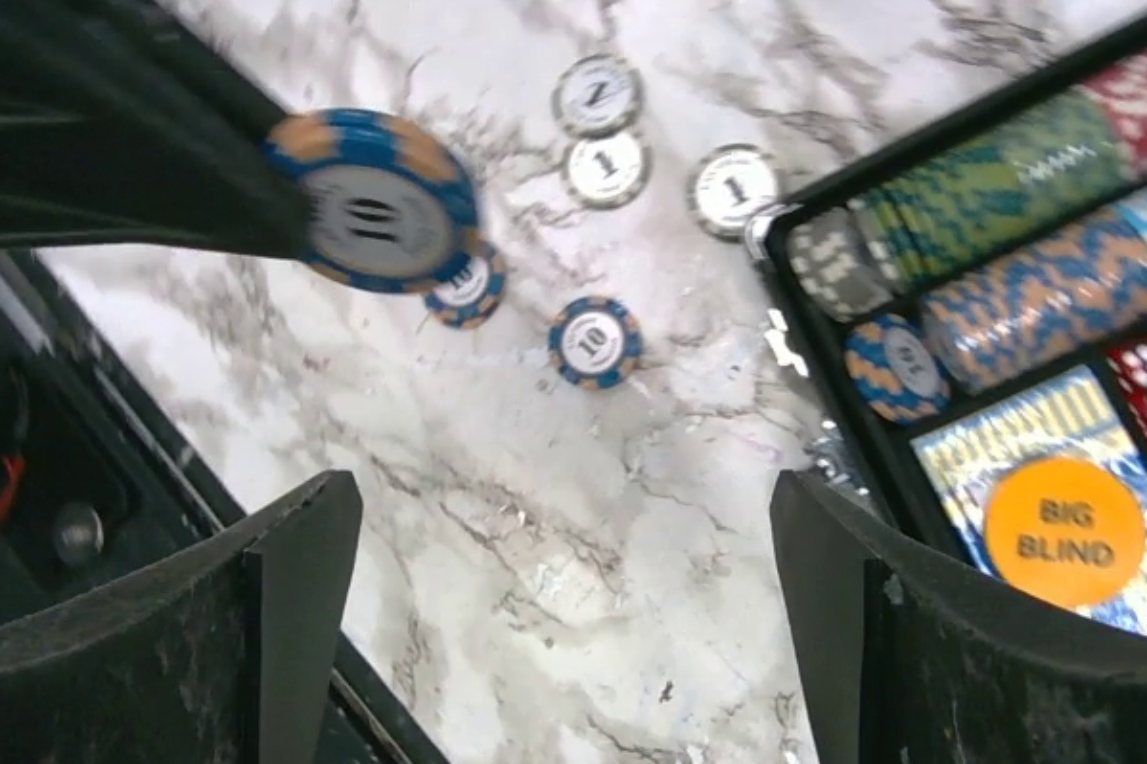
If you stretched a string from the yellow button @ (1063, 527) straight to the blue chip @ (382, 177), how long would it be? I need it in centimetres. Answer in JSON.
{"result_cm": 24.5}

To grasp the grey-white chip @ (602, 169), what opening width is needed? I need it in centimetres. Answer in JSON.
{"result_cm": 3.8}

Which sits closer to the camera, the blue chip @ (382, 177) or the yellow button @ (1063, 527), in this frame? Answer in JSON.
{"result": "blue chip"}

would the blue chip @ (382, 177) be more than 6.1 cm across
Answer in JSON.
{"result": false}

